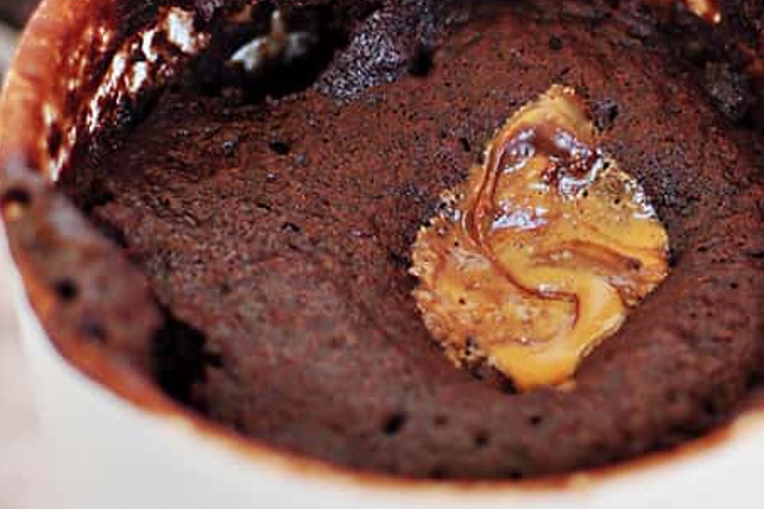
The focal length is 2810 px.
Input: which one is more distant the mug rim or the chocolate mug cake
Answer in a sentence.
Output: Comparing the chocolate mug cake and the mug rim, the more distant object is the chocolate mug cake.
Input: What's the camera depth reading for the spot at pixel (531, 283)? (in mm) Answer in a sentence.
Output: From the lens, the spot at pixel (531, 283) is about 261 millimetres away.
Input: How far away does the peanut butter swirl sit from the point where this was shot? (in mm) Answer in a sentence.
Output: Relative to the camera, the peanut butter swirl sits at a depth of 264 millimetres.
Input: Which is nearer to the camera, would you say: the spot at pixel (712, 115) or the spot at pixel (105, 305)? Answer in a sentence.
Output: Looking at the spot at pixel (712, 115) and the spot at pixel (105, 305), the camera sits closer to the spot at pixel (105, 305).
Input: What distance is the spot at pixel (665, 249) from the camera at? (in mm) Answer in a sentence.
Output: The scene depth at the spot at pixel (665, 249) is 262 millimetres.
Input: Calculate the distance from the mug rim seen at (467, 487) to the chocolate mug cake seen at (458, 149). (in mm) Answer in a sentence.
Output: The mug rim seen at (467, 487) and the chocolate mug cake seen at (458, 149) sit about 55 millimetres from each other.
